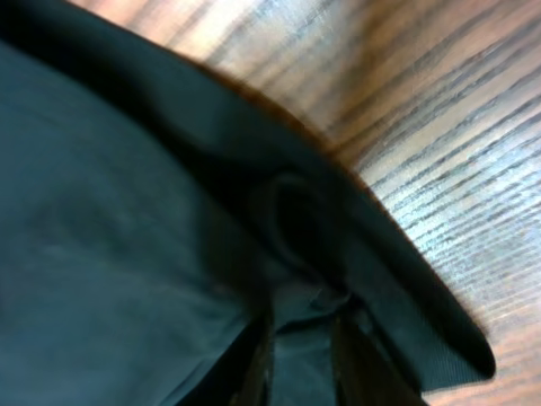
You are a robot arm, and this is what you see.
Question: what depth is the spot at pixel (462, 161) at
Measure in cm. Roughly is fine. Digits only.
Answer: 9

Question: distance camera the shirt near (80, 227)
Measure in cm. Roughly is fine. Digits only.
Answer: 13

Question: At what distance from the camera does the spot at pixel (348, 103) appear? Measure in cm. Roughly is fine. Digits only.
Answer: 9

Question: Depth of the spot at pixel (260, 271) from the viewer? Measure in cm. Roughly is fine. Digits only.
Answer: 12

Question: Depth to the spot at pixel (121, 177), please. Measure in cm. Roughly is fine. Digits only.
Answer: 11

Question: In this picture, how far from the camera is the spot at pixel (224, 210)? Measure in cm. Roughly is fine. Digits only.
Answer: 11

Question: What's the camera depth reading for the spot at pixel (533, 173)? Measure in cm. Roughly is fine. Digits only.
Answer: 9

